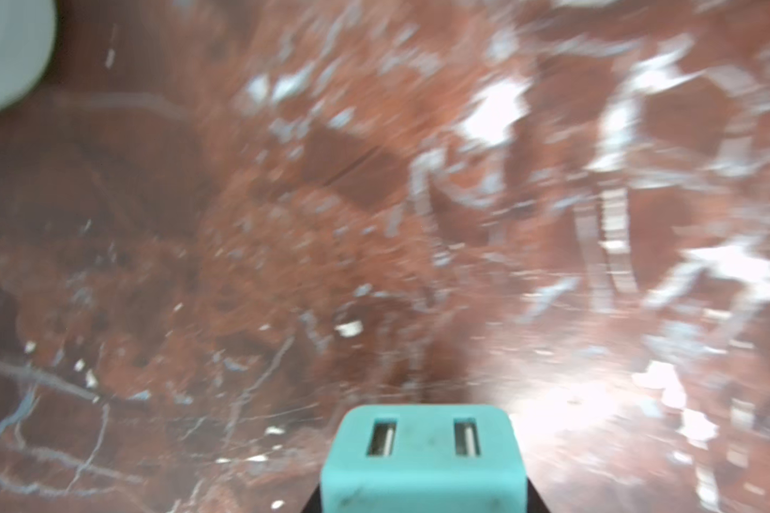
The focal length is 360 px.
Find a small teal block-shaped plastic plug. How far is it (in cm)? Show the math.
Position in the image: (425, 474)
Opposite edges: (322, 509), (526, 509)
Size in the image = 526 - 322 = 204 px
True size ≈ 3.9 cm
Distance from the camera = focal length * true size / size in the image = 360 * 3.9 / 204 = 6.9 cm
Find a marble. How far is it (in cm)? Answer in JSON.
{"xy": [321, 193], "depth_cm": 11.3}
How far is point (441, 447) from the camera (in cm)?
7.4
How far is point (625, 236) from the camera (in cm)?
11.8
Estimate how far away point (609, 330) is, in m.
0.12
